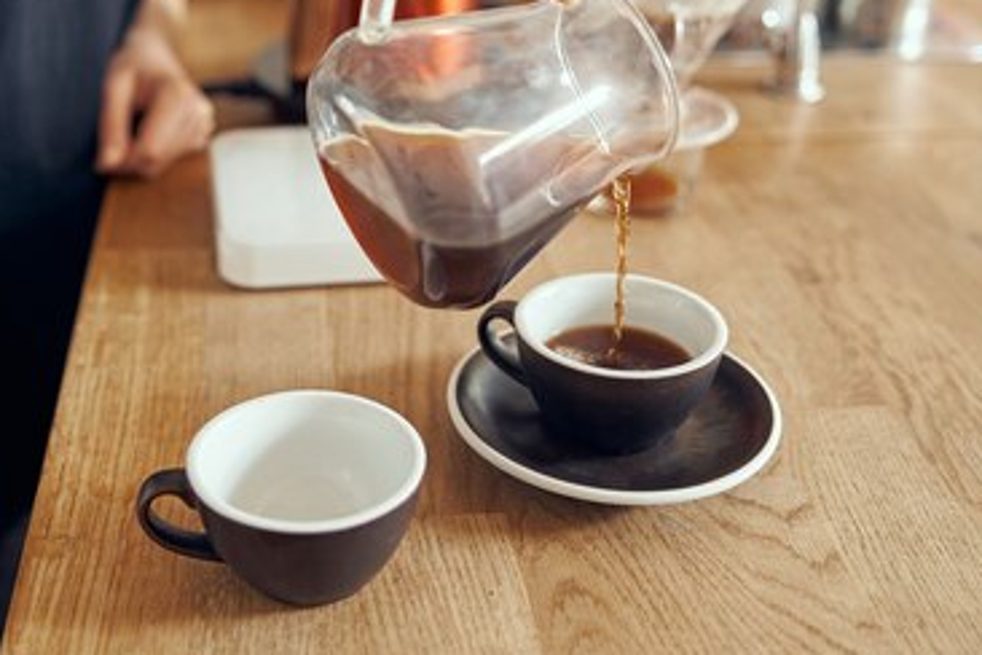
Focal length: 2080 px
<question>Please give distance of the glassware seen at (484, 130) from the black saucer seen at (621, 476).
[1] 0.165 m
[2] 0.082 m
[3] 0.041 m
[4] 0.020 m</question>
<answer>1</answer>
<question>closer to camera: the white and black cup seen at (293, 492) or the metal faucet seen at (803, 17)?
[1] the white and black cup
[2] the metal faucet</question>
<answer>1</answer>
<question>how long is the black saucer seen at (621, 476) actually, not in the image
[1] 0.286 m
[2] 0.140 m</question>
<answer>2</answer>
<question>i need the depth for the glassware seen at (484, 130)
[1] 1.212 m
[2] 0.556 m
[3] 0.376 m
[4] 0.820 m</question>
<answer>4</answer>
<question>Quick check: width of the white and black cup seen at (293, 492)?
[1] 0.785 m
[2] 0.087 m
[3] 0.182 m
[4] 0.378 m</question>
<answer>2</answer>
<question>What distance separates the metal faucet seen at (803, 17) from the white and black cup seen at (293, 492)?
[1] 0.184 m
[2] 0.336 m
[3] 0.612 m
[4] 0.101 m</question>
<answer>3</answer>
